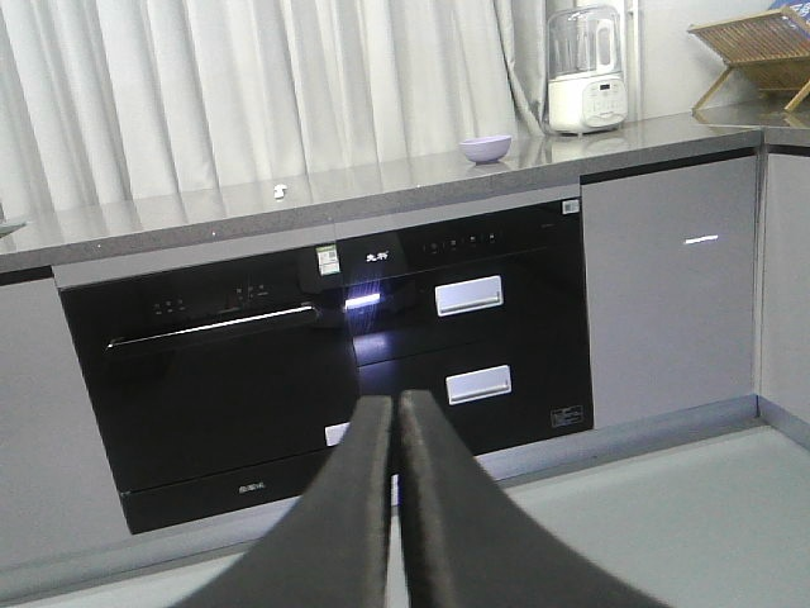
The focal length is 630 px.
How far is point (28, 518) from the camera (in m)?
1.437
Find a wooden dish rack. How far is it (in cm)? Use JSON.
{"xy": [766, 44], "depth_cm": 184.3}
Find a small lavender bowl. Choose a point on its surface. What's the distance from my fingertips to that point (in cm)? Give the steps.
Where the fingertips would meet: pixel (393, 435), depth ≈ 12.0 cm
Small lavender bowl: pixel (490, 148), depth ≈ 155.3 cm
Forward = object depth - fingertip depth = 155.3 - 12.0 = 143.3 cm
Right of the fingertips ≈ 24.2 cm
Down from the fingertips ≈ -35.1 cm
Total distance = √(forward² + right² + down²) = √(143.3² + 24.2² + (-35.1)²) = 149.5 cm
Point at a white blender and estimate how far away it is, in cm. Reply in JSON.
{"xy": [586, 79], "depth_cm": 184.5}
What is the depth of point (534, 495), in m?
1.603
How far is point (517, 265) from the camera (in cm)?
150.5
